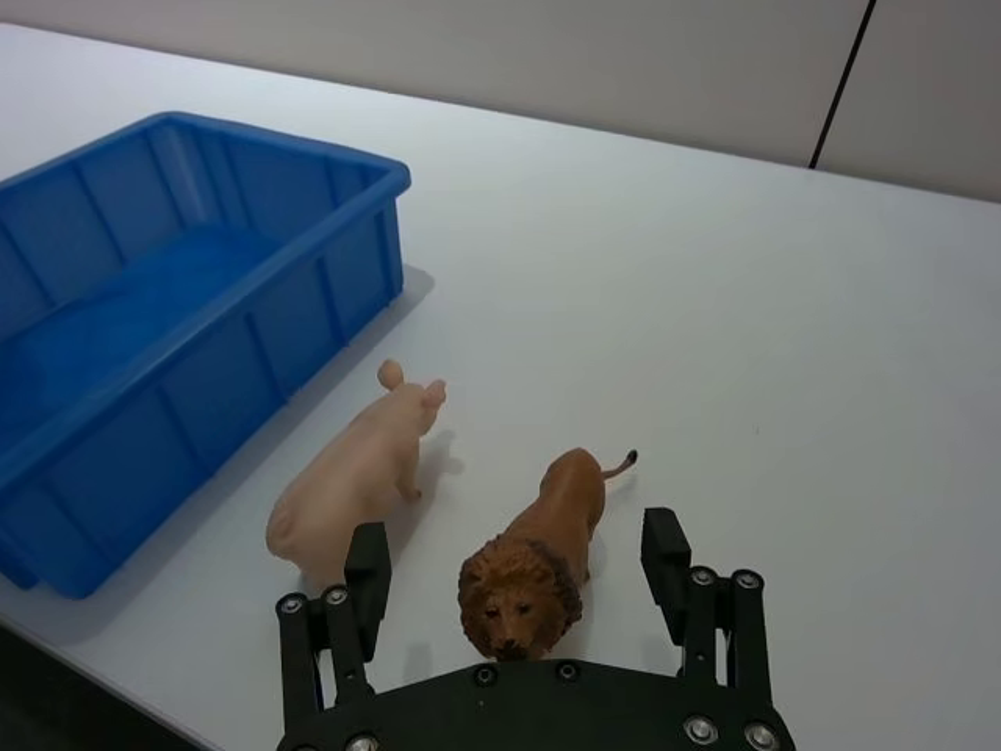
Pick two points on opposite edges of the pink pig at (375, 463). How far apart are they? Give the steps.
Actual size ~ 8.8 cm
Opposite edges: (295, 566), (441, 380)
Size in the image = sqrt((441 - 295)**2 + (566 - 380)**2) = 236 px
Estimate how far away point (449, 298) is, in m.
0.357
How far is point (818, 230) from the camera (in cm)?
40.0
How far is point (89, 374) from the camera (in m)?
0.305
